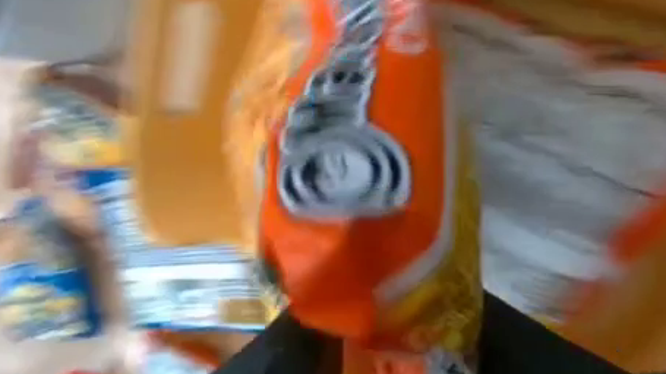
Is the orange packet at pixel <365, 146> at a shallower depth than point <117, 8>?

Yes.

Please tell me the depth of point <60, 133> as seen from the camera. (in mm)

324 mm.

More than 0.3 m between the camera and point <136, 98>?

No.

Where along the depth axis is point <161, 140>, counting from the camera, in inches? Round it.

8 in.

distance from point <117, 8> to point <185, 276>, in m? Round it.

0.18 m.

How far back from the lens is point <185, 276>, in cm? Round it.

26 cm.

